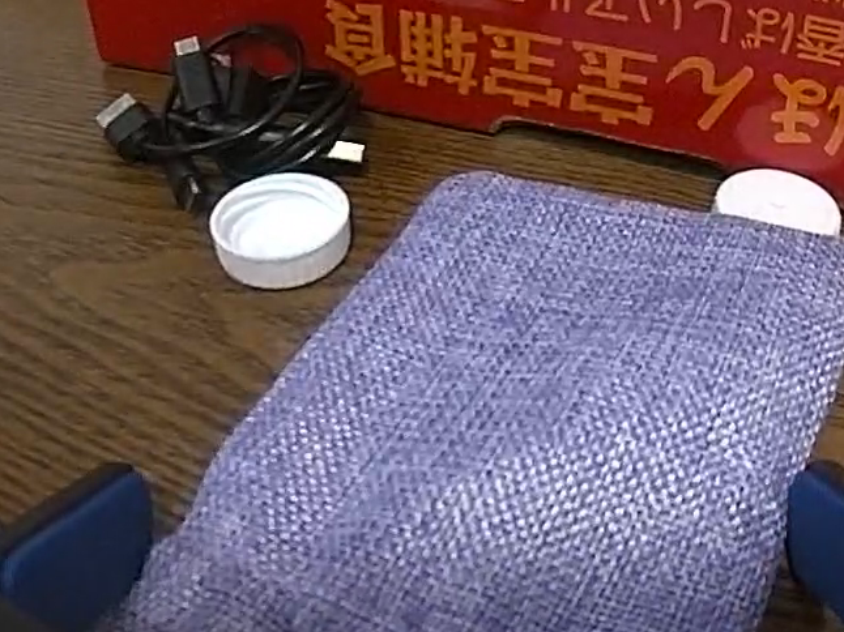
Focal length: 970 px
If the white bottle cap at 281,230 tows the flat purple woven pouch behind it, which way is the pair heading in the image, right or left?
left
Would pushing the flat purple woven pouch away from the white bottle cap at 281,230 send it rightward in this image?
yes
